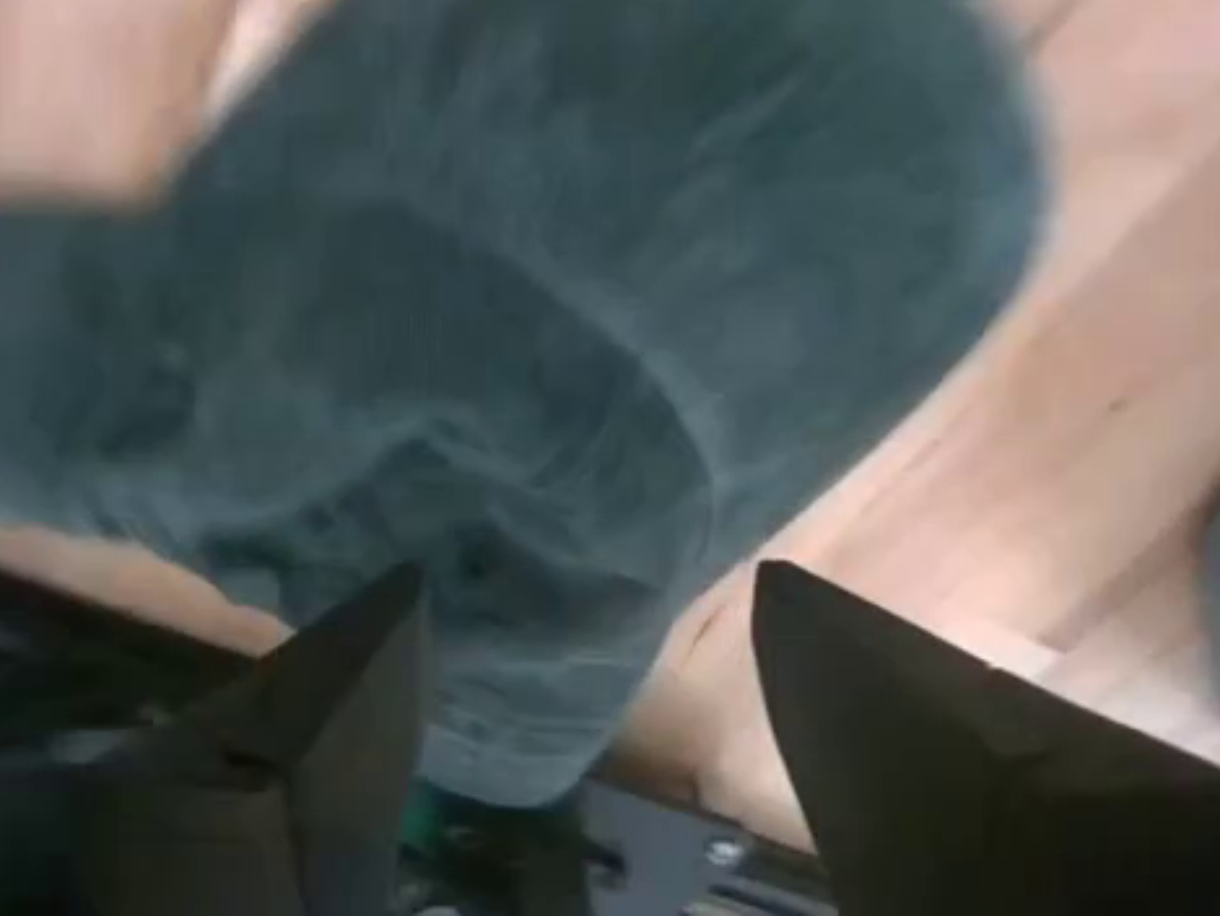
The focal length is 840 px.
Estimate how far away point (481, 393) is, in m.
0.147
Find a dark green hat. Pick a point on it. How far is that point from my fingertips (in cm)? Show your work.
Where the fingertips would meet: pixel (603, 596), depth ≈ 10.9 cm
Dark green hat: pixel (473, 320), depth ≈ 14.8 cm
Ahead = object depth − fingertip depth = 14.8 − 10.9 = 3.9 cm
Right of the fingertips ≈ -1.9 cm
Down from the fingertips ≈ -4.2 cm
Straight-line distance = √(ahead² + right² + down²) = √(3.9² + (-1.9)² + (-4.2)²) = 6.0 cm
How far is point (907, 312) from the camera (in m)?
0.165
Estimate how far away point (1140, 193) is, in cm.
18.2
